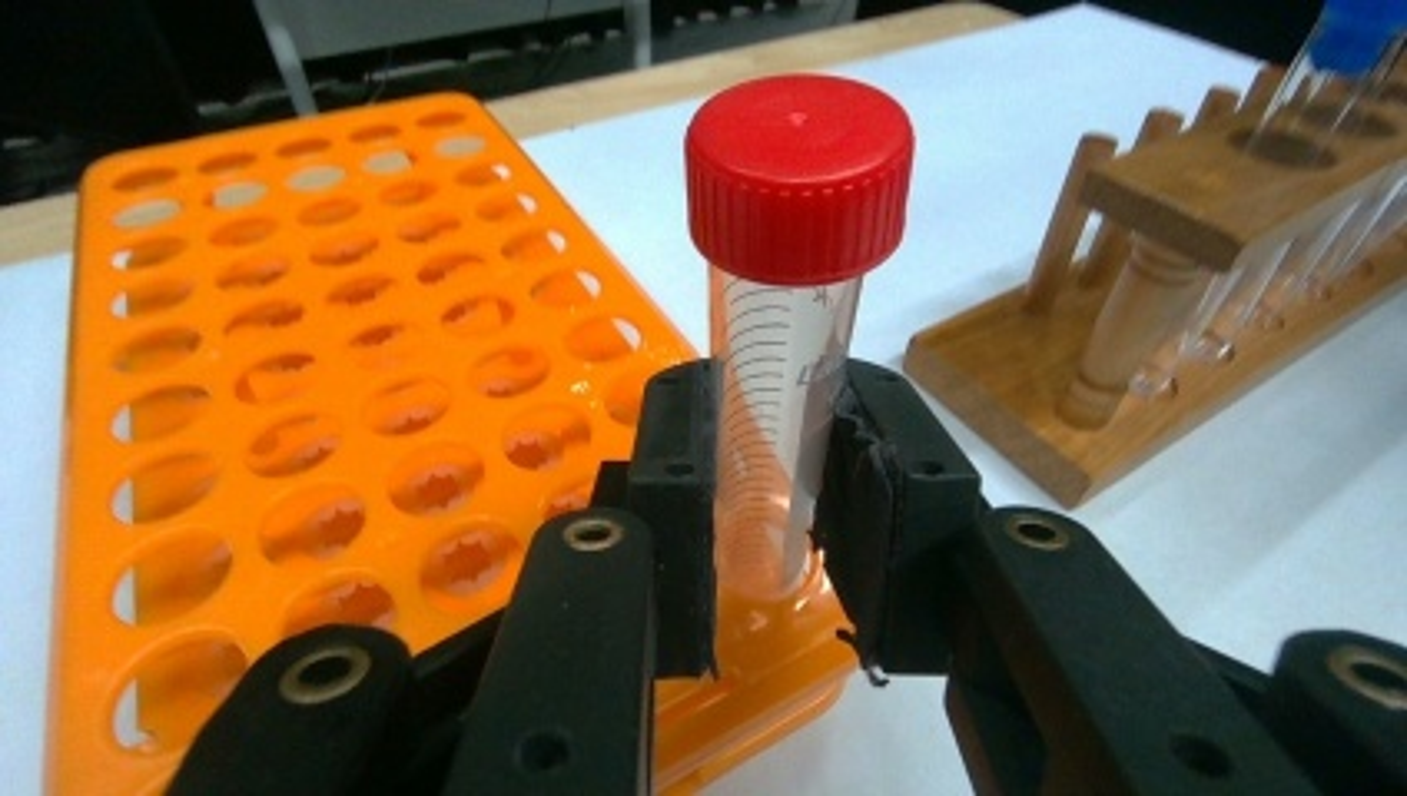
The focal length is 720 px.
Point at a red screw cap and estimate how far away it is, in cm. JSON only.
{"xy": [798, 144], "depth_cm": 6.2}
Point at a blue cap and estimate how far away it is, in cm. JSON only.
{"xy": [1342, 58], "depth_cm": 15.0}
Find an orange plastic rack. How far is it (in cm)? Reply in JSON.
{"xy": [373, 339], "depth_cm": 16.9}
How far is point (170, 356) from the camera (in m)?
0.16
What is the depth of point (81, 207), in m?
0.20
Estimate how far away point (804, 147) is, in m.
0.06
